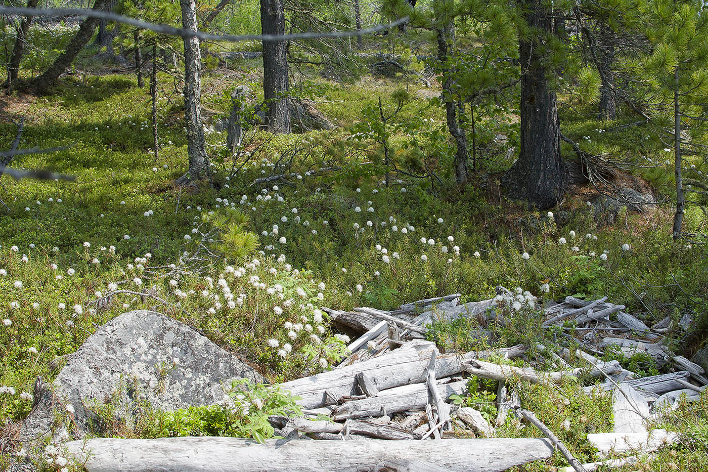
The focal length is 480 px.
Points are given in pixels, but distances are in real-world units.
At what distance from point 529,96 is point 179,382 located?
22.6 ft

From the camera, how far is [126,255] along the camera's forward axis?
668 centimetres

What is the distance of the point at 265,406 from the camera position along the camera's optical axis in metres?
3.12

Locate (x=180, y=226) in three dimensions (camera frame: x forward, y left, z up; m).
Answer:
(7.82, 2.84, 0.16)

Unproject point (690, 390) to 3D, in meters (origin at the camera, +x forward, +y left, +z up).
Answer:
(3.78, -2.65, -1.22)

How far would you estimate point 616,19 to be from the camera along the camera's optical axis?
21.6 ft

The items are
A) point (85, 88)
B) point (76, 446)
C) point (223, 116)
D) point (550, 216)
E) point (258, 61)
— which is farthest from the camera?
point (258, 61)

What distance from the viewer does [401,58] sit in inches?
398

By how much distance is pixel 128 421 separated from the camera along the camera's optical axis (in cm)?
322

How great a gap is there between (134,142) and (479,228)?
902 centimetres

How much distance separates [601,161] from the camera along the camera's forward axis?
850cm

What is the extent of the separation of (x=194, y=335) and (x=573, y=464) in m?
2.90

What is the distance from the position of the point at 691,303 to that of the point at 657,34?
3.35 m

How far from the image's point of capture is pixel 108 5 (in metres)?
15.3

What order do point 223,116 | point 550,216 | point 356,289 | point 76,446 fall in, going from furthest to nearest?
point 223,116, point 550,216, point 356,289, point 76,446

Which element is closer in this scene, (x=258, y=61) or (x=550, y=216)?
(x=550, y=216)

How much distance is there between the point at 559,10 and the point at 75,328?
758 centimetres

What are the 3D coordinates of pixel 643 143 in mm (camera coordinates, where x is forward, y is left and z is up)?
(9141, -5526, 1757)

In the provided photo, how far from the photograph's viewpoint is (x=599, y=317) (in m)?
4.82

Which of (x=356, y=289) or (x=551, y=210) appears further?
(x=551, y=210)

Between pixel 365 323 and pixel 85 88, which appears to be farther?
pixel 85 88

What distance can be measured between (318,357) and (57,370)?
2.10 meters

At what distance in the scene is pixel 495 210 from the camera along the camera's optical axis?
7.79m
